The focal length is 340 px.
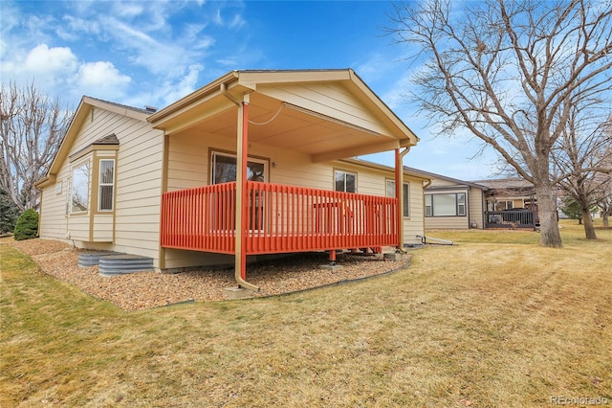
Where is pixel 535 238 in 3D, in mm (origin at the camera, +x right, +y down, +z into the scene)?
(10651, 1623, 15758)

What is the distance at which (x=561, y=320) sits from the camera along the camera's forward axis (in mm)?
3770

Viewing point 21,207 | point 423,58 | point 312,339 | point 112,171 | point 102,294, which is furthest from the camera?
point 21,207

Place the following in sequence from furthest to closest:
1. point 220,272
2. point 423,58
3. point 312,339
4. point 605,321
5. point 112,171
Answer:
point 423,58
point 112,171
point 220,272
point 605,321
point 312,339

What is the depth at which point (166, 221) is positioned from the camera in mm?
6848

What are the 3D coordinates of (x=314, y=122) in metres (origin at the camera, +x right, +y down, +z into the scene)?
(0.17, -1.72, 7.13)

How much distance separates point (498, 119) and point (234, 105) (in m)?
11.5

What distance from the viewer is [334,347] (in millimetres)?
2975

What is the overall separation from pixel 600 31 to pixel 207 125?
11470 mm

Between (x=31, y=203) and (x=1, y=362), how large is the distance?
2457cm

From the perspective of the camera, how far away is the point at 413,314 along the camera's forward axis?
3.87m

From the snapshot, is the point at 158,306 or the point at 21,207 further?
the point at 21,207

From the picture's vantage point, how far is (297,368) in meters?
2.60

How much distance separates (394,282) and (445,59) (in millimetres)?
10351

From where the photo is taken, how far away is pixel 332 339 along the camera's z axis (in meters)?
3.14

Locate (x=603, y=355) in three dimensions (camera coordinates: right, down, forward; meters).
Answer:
(2.54, 1.29, 2.89)

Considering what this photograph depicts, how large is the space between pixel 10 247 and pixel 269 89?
40.8ft

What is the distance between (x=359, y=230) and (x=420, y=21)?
9.39m

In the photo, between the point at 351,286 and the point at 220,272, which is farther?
the point at 220,272

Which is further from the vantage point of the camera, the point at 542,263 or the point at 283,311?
the point at 542,263

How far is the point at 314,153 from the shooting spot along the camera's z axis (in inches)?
388

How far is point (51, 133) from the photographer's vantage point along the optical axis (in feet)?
74.7

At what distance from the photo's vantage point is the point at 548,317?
3.85 meters
